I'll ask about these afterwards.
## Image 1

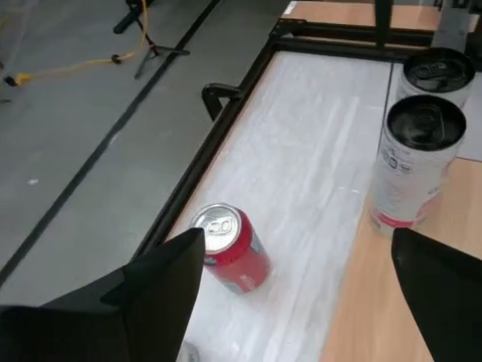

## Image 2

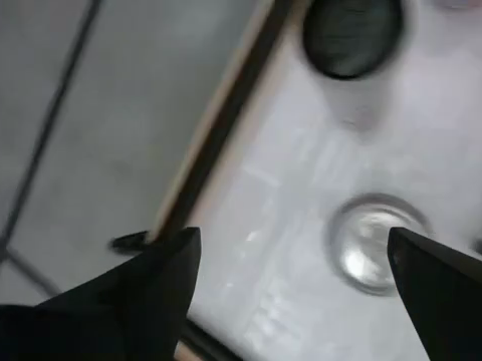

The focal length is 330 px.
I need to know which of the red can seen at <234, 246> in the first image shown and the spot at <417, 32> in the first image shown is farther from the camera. The spot at <417, 32> in the first image shown.
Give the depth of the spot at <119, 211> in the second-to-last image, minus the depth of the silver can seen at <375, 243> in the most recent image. 1.38 meters.
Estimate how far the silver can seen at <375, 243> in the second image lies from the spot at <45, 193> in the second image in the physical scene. 1.71 meters.
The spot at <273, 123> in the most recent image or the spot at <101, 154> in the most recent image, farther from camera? The spot at <101, 154> in the most recent image.
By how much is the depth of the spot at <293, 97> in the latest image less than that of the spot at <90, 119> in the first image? 1.85 meters.
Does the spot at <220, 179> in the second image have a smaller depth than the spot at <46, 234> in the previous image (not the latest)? Yes.
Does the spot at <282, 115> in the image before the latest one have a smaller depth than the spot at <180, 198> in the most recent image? No.
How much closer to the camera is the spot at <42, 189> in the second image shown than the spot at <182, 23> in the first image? 0.91 meters.
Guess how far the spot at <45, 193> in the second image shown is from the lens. 1.63 meters.
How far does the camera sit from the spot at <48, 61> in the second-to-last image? 2.76 meters.
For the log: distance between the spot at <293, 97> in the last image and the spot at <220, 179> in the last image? 0.12 meters.
